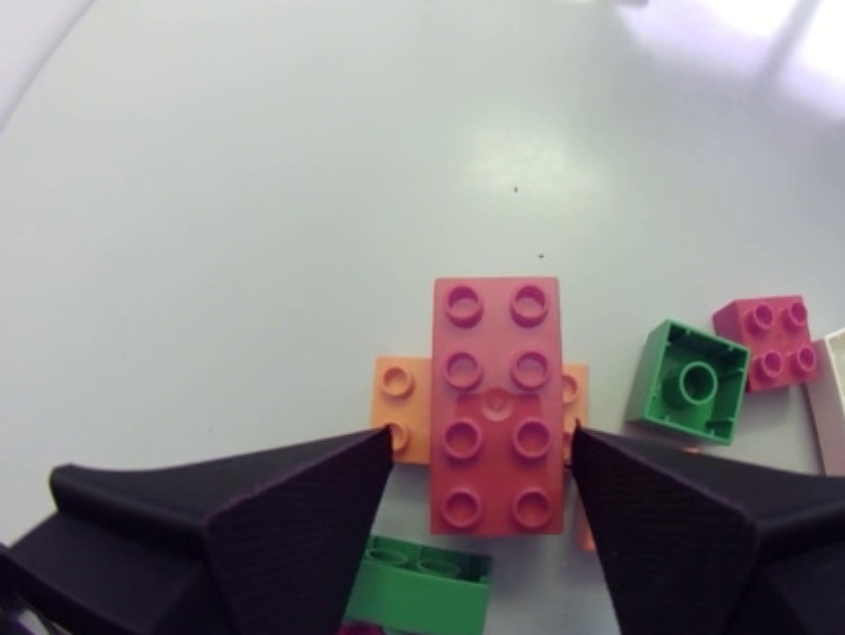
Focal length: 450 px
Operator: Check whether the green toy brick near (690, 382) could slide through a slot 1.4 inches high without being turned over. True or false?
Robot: true
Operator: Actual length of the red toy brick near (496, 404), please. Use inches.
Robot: 2.4 inches
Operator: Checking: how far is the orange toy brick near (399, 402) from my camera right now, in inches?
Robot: 4.9 inches
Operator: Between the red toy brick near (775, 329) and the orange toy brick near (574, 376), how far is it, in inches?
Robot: 2.9 inches
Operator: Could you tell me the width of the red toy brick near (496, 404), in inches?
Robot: 1.2 inches
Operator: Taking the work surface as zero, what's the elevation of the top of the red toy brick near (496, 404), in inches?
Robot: 1.7 inches
